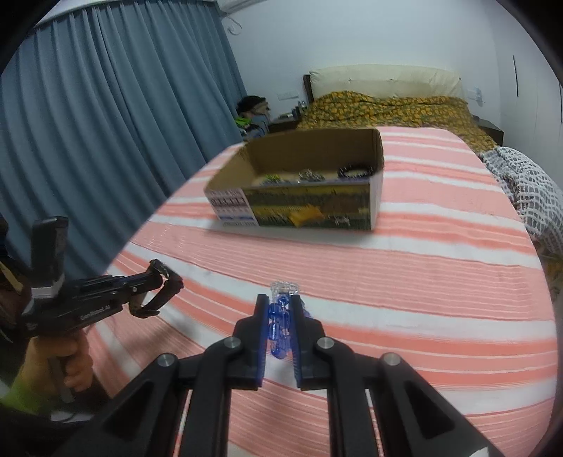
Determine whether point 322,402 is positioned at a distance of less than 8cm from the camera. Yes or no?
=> no
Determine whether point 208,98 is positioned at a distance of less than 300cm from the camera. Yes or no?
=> yes
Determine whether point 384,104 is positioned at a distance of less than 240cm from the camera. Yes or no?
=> yes
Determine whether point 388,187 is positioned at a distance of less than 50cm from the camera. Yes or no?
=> yes
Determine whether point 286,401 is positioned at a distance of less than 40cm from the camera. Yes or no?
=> yes
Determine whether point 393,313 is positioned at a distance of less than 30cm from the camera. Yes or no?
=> yes
